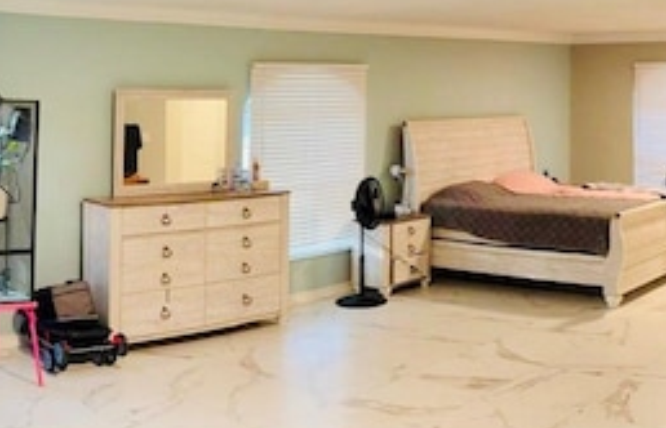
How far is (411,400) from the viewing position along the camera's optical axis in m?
5.06

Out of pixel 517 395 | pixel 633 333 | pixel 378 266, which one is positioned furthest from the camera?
pixel 378 266

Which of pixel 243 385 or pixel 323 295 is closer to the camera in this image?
pixel 243 385

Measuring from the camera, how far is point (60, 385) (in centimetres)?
531

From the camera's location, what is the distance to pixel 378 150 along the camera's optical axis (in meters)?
7.97

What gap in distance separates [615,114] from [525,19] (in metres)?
2.99

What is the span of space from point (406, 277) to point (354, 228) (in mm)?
549

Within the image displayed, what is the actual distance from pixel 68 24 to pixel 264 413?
109 inches

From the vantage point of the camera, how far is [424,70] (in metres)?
8.27

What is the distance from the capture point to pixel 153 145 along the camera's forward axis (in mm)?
6478

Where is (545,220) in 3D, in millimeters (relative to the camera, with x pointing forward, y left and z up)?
(7434, -1600, -44)

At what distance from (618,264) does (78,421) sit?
4.04 m

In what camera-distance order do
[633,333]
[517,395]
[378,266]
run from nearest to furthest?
1. [517,395]
2. [633,333]
3. [378,266]

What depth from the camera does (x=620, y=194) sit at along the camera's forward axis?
8238mm

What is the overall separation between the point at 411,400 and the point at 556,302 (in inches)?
103

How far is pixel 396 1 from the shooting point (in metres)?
5.81

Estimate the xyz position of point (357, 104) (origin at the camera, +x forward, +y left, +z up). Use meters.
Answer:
(7.70, -0.19, 0.86)

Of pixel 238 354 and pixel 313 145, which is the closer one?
pixel 238 354

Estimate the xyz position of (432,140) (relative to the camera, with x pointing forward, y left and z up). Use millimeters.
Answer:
(8164, -824, 611)

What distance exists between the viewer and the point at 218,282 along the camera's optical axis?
6339mm

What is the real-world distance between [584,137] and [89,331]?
6.23 meters

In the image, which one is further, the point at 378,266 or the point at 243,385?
the point at 378,266

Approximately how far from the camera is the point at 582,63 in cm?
1022
